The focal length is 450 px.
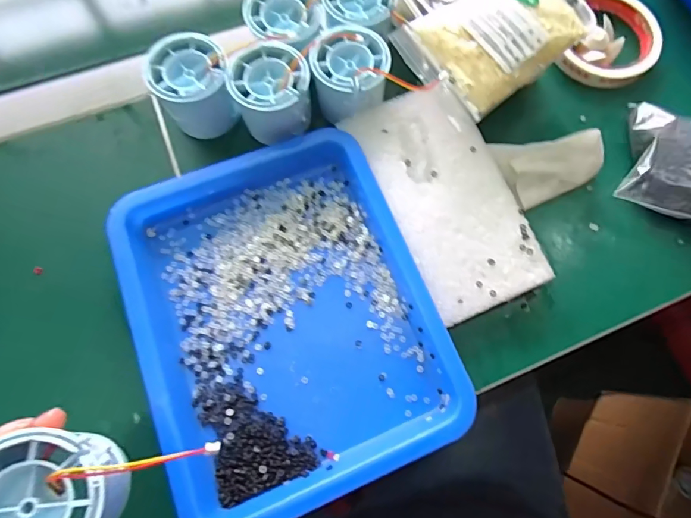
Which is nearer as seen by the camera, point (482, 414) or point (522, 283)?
point (522, 283)

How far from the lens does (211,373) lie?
29.4 centimetres

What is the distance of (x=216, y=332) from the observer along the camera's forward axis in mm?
300

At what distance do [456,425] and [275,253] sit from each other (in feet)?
0.525

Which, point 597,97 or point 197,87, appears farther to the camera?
point 597,97

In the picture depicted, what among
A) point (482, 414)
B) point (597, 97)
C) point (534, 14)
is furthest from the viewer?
point (482, 414)

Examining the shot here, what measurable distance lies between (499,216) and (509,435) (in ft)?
0.884

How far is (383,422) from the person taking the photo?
11.17 inches

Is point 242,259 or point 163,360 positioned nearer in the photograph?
point 163,360

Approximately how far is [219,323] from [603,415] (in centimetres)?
65.7

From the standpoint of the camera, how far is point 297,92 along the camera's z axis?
0.297 meters

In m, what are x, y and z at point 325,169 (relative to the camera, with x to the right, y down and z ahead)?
(-0.015, -0.067, 0.331)

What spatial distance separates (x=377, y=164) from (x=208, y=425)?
0.657ft

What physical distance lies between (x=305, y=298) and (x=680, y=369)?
987 mm

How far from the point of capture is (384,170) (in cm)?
31.0

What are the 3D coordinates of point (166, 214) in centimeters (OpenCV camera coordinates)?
(-12.4, -3.2, 31.7)

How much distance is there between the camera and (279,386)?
0.290 m

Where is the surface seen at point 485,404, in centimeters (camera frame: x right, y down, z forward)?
(15.0, 15.4, 47.8)

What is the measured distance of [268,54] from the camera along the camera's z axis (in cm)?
30.7

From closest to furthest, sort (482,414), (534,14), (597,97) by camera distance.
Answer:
(534,14) < (597,97) < (482,414)

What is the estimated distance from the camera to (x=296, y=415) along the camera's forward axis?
0.937ft

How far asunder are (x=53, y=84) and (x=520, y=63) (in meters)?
0.399

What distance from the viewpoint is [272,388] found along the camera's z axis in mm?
291
